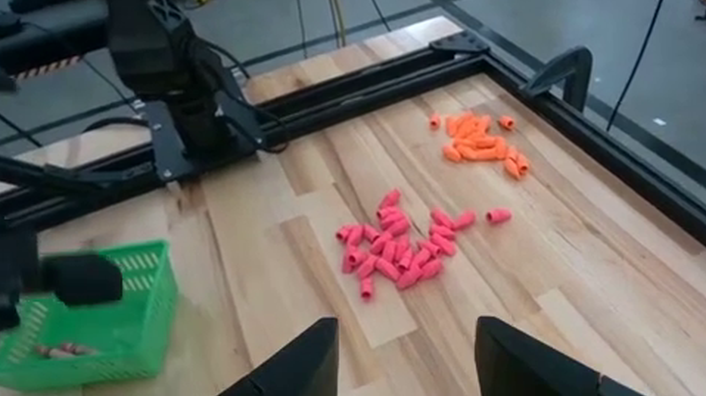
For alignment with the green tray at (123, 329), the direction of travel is left.
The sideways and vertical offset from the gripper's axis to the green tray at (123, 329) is 9.0 inches left and 6.2 inches down.
